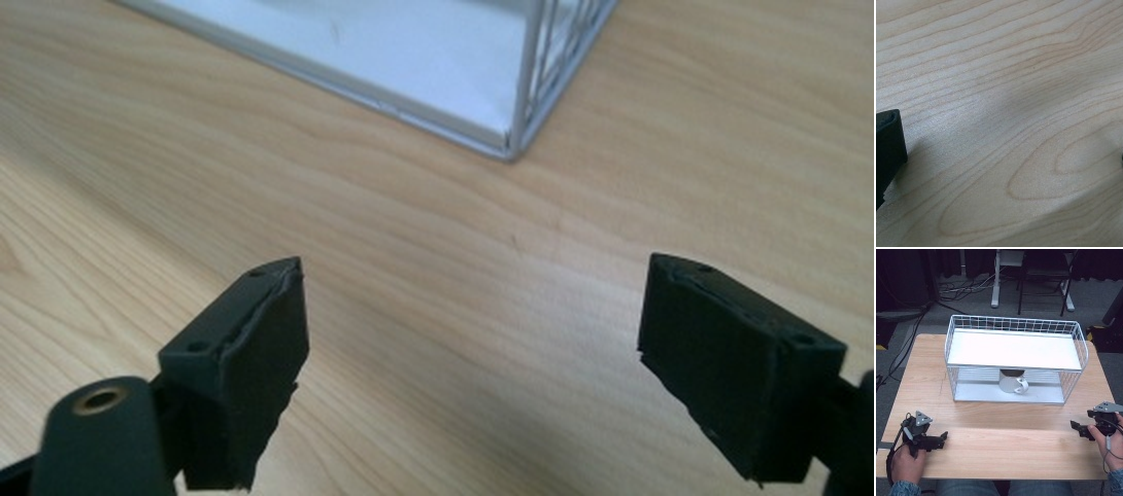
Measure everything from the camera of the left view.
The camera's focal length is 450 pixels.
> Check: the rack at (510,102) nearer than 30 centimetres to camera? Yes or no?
yes
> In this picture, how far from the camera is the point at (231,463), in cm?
6.3 centimetres
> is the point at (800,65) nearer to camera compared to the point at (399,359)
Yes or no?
no
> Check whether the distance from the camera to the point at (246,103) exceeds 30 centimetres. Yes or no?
no
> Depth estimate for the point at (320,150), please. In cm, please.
18.9 centimetres
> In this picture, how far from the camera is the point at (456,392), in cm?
13.9 centimetres
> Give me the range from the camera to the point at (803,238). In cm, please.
15.9 centimetres
